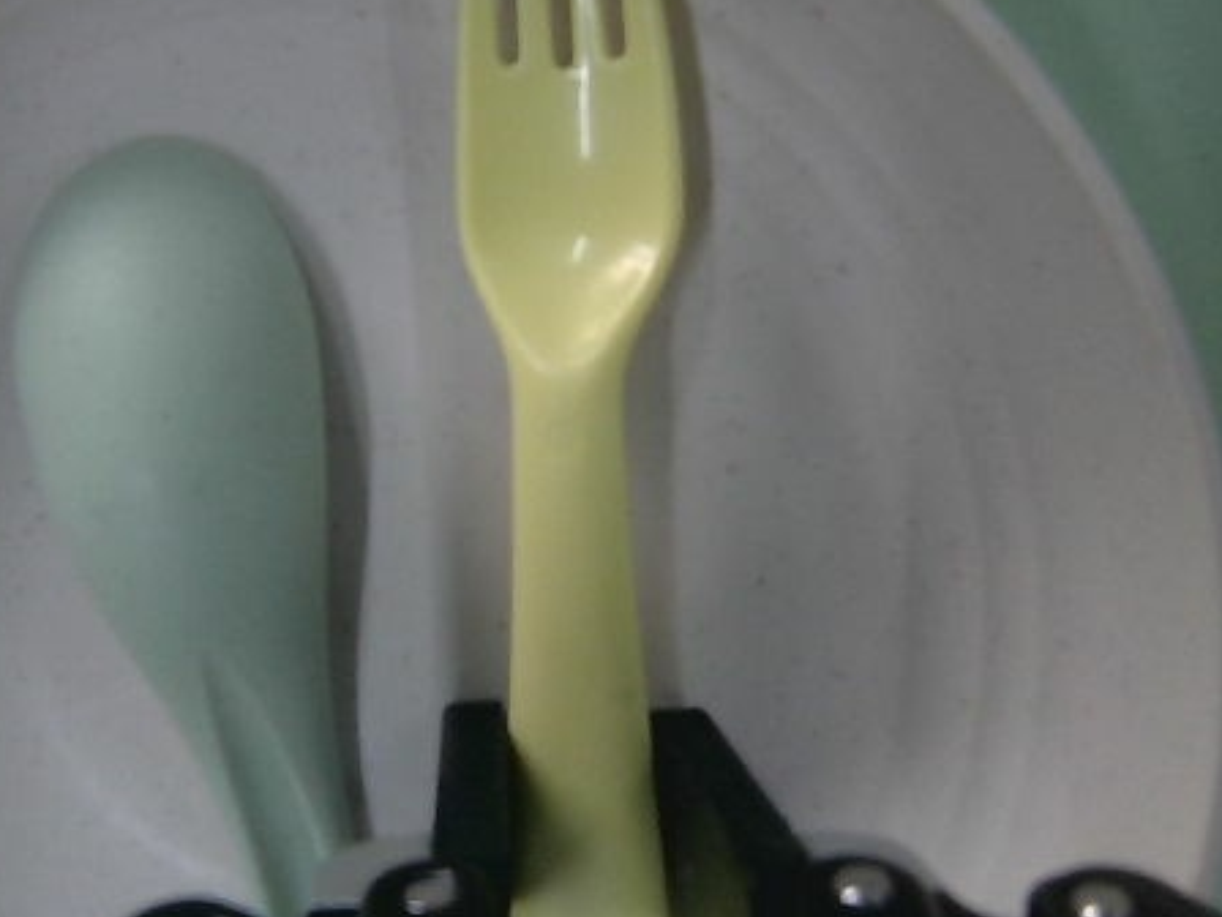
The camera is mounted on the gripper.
the spoon depth from viewpoint (centimeters): 13.9
the spoon overall length (centimeters): 7.6
the spoon width, estimated (centimeters): 2.8
